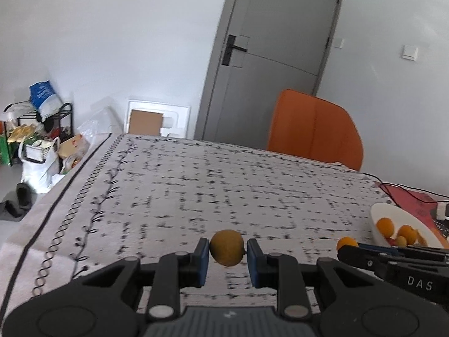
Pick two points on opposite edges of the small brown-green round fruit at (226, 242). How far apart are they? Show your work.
Actual size ≈ 2.5 cm
Endpoints: (225, 229), (228, 266)
Size in the image = √((228 − 225)² + (266 − 229)²) = 37 px
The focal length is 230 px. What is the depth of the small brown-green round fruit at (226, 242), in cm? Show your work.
Distance from the camera = focal length × actual size / size in the image = 230 × 2.5 / 37 = 15.5 cm
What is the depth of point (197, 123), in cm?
170.0
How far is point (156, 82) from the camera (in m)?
1.482
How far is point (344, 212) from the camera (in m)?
0.396
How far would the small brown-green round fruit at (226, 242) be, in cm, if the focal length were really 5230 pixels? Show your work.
Distance from the camera = focal length × actual size / size in the image = 5230 × 2.5 / 37 = 353.4 cm
